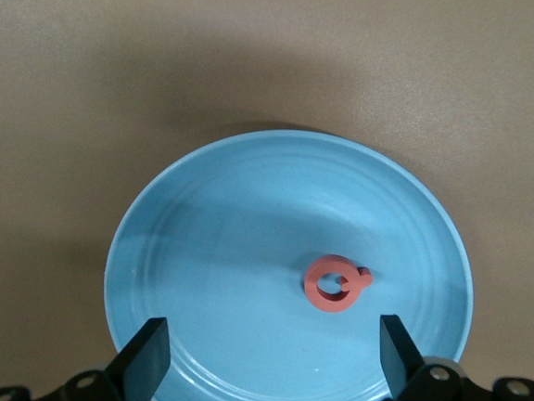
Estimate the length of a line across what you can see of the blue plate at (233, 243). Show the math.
Real size ~ 18.8 cm
Edge pixels: (105, 271), (470, 271)
Size in the image = 470 - 105 = 365 px
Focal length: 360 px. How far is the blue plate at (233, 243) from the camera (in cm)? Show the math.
Distance from the camera = focal length * real size / size in the image = 360 * 18.8 / 365 = 18.5 cm
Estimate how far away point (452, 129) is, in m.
0.190
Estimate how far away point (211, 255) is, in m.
0.206
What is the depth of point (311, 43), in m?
0.181
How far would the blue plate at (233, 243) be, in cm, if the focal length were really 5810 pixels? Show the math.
Distance from the camera = focal length * real size / size in the image = 5810 * 18.8 / 365 = 299.3 cm
